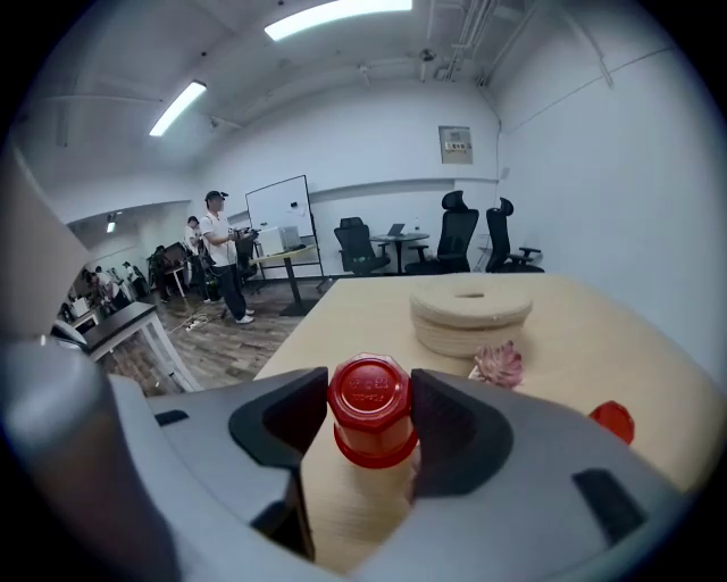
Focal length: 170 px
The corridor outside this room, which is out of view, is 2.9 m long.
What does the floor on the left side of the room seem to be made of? Wood or wood-look planks
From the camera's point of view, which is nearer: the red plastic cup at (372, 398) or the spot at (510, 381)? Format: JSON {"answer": "red plastic cup at (372, 398)"}
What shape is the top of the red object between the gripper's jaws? Octagonal
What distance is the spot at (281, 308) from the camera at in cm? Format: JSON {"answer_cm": 212.2}
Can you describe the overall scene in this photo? A gripper is at work over a light-coloured table in a white-walled room, with a few small items on the tabletop. Further back there are black office chairs, a whiteboard and people standing among other tables.
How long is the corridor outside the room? 2.9 m
